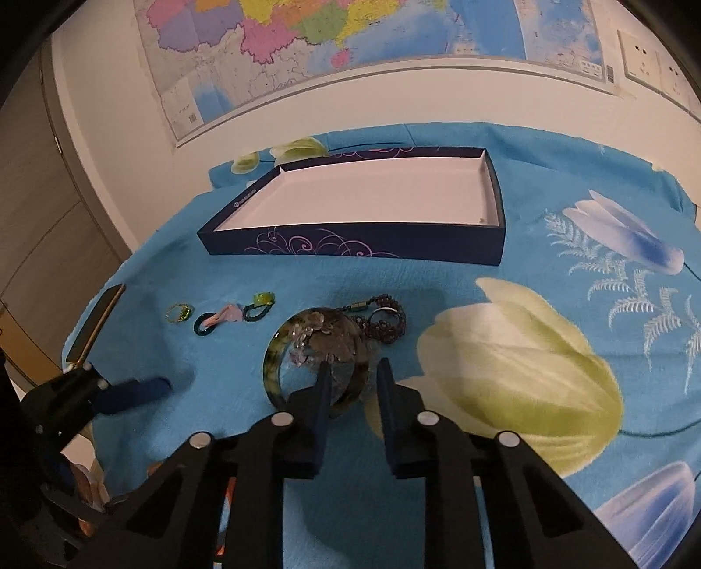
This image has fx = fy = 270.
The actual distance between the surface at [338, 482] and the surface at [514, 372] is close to 10 cm.
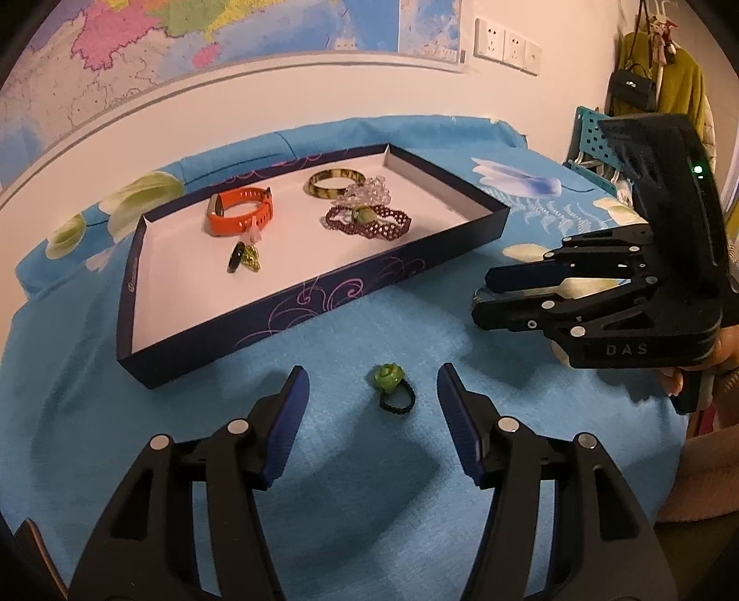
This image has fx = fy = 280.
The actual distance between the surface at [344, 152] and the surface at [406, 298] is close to 21 cm.
